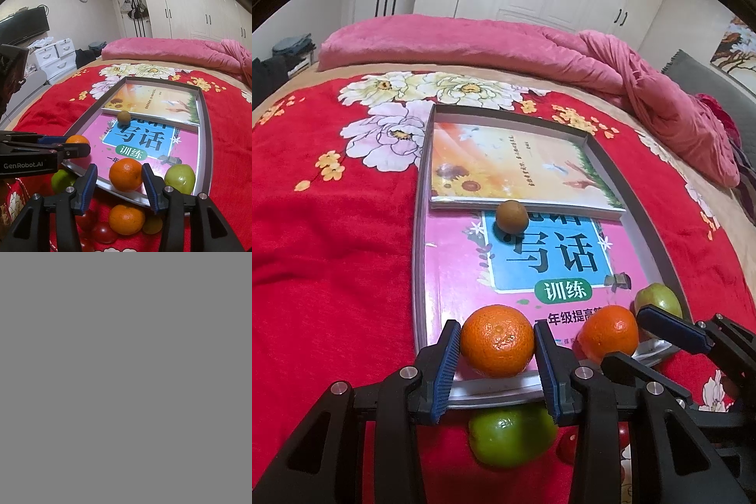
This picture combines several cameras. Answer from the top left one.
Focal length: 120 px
The small brown fruit at pixel column 124, row 116 is approximately 2.5 centimetres in width.
The nearer to the camera, of the pink quilt at pixel column 180, row 50 and the tray at pixel column 205, row 124, is the tray.
Comparing the yellowish fruit at pixel column 153, row 225 and the small brown fruit at pixel column 124, row 116, the smaller distance from the camera belongs to the yellowish fruit.
The green apple at pixel column 180, row 179 sits 10.5 centimetres from the camera.
